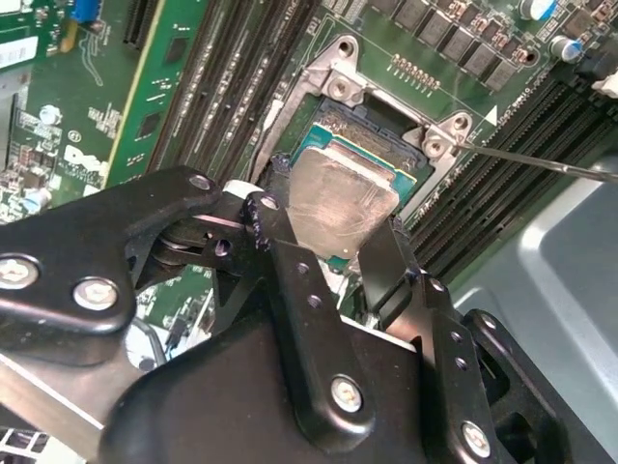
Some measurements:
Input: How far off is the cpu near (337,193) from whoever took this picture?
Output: 143 millimeters
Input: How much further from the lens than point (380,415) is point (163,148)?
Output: 92 millimeters
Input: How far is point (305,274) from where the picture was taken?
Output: 86 millimeters
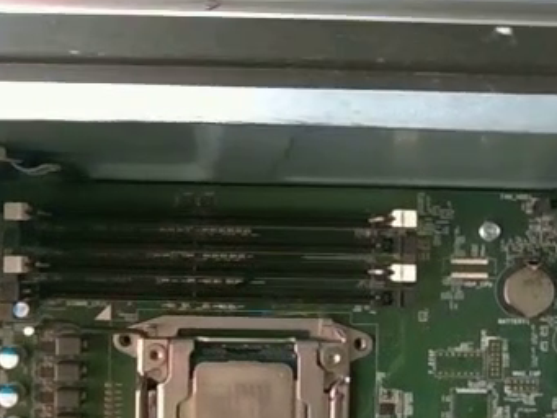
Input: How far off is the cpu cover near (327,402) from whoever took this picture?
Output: 253 millimeters
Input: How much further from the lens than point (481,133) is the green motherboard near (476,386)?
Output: 144 millimeters
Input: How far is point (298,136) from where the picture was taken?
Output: 185 millimeters
